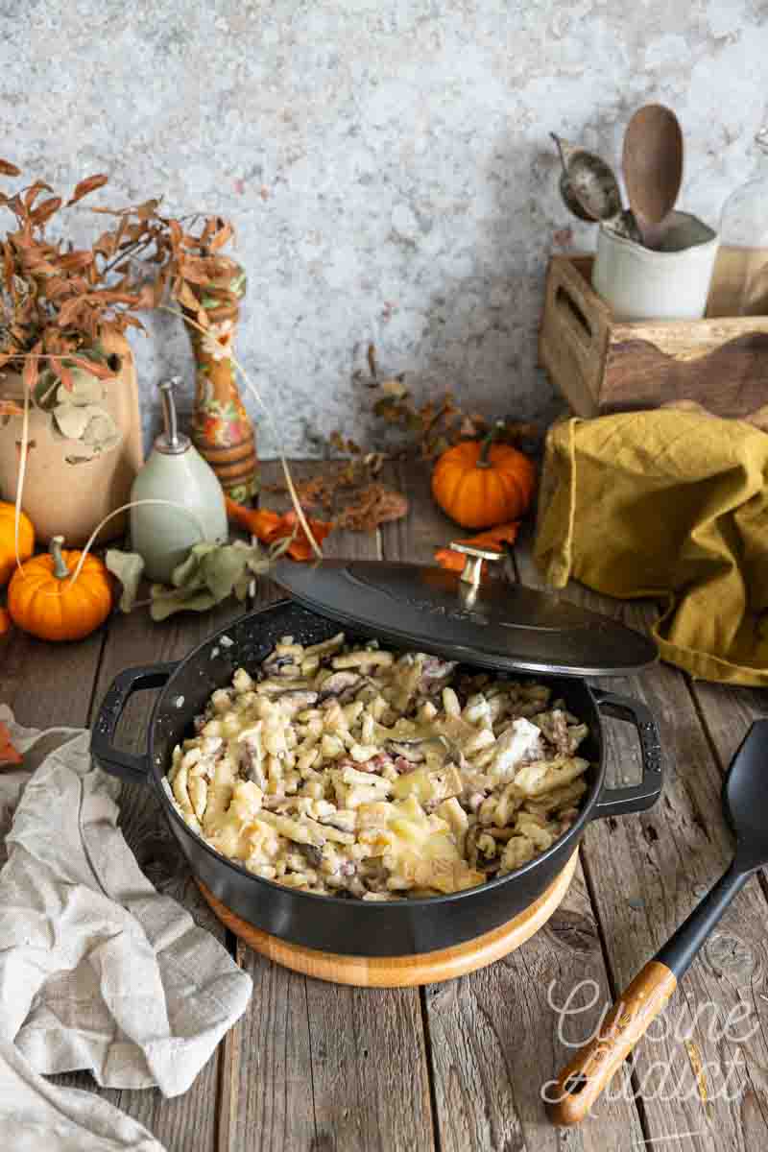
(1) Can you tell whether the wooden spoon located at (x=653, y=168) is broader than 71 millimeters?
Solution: no
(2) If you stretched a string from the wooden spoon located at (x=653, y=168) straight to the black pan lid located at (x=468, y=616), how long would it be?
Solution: 488 millimeters
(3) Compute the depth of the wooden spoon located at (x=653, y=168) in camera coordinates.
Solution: 1343 millimeters
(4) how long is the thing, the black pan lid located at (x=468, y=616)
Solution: 277 millimeters
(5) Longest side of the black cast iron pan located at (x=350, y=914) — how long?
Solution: 369 millimeters
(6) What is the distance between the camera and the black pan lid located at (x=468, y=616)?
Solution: 1095 millimeters
